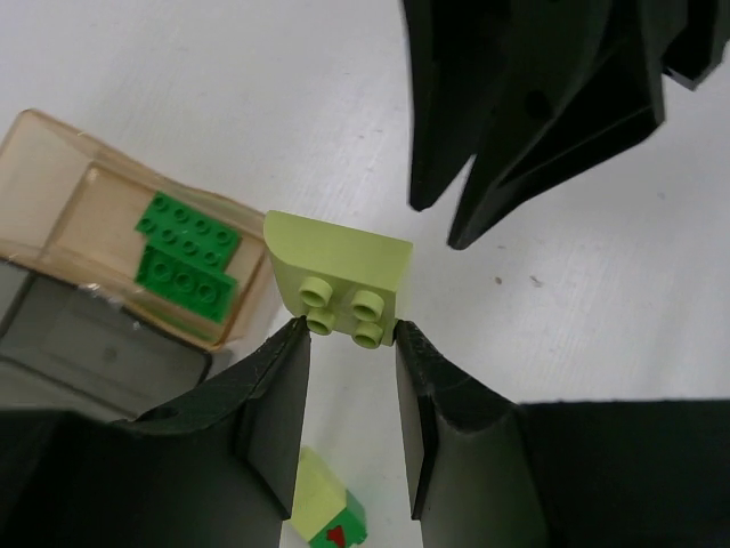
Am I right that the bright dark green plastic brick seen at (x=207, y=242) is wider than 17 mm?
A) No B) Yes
B) Yes
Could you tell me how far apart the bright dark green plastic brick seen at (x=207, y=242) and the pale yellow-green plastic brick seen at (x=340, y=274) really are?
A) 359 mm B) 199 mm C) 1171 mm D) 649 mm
B) 199 mm
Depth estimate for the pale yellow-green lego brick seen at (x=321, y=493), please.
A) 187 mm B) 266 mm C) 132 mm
B) 266 mm
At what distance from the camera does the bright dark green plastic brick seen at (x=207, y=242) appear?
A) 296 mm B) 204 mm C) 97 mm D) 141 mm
A) 296 mm
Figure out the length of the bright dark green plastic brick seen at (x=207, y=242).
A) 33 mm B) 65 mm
B) 65 mm
